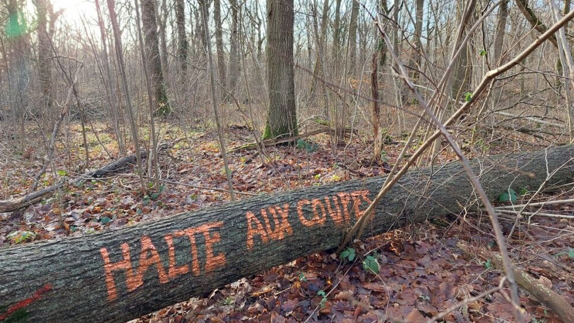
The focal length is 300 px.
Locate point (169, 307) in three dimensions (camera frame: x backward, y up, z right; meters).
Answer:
(-2.36, -1.15, -0.93)

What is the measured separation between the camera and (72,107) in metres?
8.05

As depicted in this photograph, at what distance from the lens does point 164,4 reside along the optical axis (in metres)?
6.72

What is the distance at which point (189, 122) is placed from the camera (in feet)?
26.4

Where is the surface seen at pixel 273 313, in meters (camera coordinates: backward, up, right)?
(-2.17, -1.09, -0.10)

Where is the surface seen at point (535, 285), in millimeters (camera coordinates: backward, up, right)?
(-2061, -851, 1700)

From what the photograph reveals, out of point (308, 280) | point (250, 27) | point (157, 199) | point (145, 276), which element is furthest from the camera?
point (250, 27)

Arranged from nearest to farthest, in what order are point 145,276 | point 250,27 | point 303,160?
point 145,276 < point 303,160 < point 250,27

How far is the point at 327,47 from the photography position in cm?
632

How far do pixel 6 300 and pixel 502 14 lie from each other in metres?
7.22

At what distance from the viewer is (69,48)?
6.22 meters

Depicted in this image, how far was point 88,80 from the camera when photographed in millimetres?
7350

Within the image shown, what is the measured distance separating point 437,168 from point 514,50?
15.1ft

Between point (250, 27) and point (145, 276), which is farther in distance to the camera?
point (250, 27)

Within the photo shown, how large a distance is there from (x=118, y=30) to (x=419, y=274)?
13.1 ft

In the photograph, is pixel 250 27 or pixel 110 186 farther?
pixel 250 27

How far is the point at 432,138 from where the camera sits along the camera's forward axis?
57.8 inches

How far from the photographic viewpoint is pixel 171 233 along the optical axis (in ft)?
7.26

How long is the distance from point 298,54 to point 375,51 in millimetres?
1241

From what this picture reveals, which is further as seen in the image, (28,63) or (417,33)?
(28,63)

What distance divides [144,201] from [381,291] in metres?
3.14

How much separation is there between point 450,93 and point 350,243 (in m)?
2.52

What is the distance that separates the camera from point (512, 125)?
4850 millimetres
